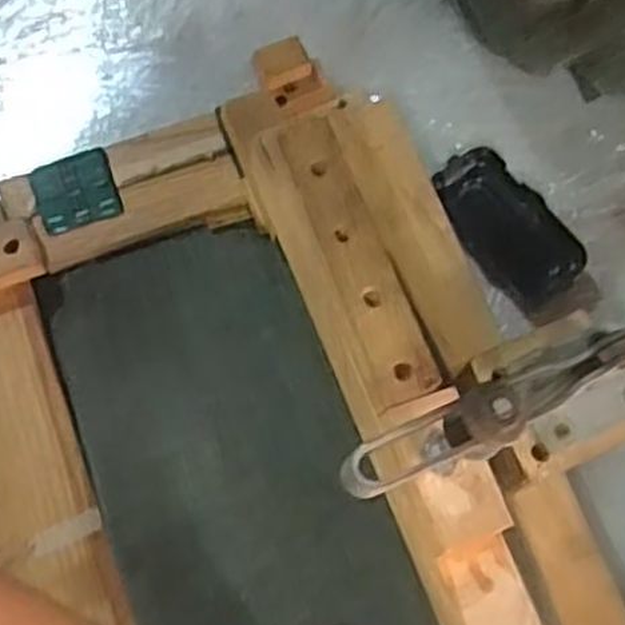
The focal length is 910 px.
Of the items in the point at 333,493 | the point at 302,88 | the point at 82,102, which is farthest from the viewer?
the point at 82,102

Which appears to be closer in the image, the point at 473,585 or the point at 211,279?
the point at 473,585

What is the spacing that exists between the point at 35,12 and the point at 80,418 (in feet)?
1.06

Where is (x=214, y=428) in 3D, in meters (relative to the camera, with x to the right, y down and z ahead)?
(-0.054, 0.064, 0.514)

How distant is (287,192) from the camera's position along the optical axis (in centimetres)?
47.2

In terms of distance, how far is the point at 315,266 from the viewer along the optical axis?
18.22 inches

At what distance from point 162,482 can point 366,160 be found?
229 millimetres

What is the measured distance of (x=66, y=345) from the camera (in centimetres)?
53.1

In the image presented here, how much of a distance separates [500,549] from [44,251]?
30.7cm

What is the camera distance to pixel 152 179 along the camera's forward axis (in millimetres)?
559

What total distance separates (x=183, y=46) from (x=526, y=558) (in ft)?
1.36

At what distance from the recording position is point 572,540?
0.50 meters

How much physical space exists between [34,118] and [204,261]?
209mm

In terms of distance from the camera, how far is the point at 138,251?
21.40 inches

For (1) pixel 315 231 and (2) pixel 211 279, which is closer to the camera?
(1) pixel 315 231

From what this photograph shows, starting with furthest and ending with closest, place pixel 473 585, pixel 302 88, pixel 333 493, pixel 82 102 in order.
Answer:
pixel 82 102, pixel 302 88, pixel 333 493, pixel 473 585

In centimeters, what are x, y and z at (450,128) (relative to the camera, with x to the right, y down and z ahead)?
(9.8, -13.0, 63.8)

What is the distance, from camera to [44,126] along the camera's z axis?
2.136ft

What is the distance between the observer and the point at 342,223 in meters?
0.46

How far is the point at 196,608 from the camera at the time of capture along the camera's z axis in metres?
0.49

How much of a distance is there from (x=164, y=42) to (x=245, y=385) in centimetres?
28.1

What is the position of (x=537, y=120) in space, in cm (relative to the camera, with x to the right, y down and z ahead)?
(15.7, -13.4, 62.8)

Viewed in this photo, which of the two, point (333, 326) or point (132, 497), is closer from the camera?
point (333, 326)
